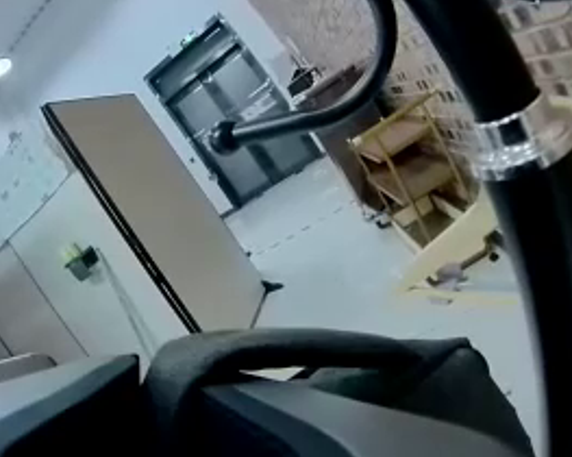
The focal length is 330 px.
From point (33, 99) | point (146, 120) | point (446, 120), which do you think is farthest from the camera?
point (33, 99)

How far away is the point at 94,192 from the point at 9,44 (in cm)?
581.4

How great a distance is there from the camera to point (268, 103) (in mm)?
4877

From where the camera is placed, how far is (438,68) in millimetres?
1122

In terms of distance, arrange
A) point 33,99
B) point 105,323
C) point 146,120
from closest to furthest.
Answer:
point 105,323 → point 146,120 → point 33,99

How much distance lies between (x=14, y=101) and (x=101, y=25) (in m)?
2.633

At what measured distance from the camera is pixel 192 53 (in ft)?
15.133

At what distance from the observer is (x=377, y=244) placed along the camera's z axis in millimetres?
2229

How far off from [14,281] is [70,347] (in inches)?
23.49

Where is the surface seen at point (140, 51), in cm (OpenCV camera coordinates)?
(-222.3, -293.9, 452.8)

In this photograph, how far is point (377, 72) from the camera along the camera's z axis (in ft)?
0.478

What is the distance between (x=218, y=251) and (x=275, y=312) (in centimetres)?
53.4

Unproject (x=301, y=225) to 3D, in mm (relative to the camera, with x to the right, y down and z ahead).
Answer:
(150, -31, 3311)

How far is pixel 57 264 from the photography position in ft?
5.085

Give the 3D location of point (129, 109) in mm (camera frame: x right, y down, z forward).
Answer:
(-981, -780, 1870)

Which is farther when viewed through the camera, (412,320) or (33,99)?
(33,99)

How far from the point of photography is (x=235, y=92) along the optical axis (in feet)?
15.916

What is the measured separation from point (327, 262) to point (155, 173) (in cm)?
131.9

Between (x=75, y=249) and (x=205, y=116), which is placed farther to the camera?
(x=205, y=116)

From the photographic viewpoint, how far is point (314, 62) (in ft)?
11.032

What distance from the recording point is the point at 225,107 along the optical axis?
4.952 m

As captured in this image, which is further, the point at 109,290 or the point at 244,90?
the point at 244,90

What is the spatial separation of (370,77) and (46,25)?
22.808 ft
